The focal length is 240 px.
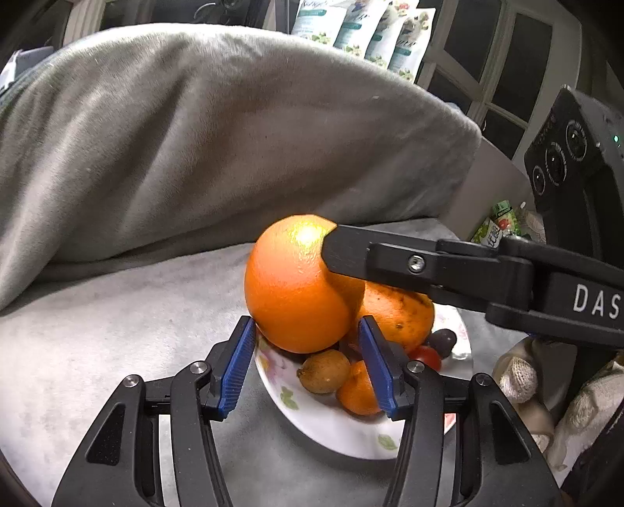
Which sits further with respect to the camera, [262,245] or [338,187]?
[338,187]

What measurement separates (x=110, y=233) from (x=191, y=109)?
11.6 centimetres

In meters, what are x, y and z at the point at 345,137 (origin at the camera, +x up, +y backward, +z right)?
(0.110, -0.196, 0.035)

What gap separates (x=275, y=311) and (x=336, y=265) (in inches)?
1.50

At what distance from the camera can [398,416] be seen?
63mm

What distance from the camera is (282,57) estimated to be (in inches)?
4.88

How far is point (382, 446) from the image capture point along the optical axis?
0.332ft

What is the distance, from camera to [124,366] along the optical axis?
116 mm

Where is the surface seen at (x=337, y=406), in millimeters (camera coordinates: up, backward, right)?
(-94, -130, 19)

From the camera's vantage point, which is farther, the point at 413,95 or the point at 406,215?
the point at 406,215

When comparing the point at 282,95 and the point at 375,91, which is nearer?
the point at 282,95

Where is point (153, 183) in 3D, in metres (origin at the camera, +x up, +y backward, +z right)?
(0.053, -0.137, -0.108)

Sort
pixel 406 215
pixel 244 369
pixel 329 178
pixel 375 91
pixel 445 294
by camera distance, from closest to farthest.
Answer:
pixel 445 294, pixel 244 369, pixel 375 91, pixel 329 178, pixel 406 215

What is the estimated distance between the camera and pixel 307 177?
0.210 meters

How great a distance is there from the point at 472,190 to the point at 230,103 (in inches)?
20.10

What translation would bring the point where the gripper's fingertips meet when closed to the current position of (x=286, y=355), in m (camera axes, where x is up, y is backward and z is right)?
(-0.026, -0.011, -0.012)

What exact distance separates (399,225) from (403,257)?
0.280 m

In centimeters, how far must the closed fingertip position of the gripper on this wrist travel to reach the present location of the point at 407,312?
6.3

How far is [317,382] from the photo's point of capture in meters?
0.119

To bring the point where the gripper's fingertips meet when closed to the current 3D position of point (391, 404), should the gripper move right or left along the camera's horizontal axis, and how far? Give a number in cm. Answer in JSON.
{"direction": "right", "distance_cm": 2.8}

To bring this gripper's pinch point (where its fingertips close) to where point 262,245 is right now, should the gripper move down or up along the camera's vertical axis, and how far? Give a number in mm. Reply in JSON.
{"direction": "up", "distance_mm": 41}

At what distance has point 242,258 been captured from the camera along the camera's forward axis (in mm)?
216

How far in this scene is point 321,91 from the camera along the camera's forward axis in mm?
156

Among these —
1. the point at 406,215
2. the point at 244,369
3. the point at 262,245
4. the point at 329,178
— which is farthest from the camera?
the point at 406,215

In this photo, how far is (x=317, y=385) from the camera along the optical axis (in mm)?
120

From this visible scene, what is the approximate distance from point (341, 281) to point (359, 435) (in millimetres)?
93

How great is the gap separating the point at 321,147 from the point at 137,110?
14.9 centimetres
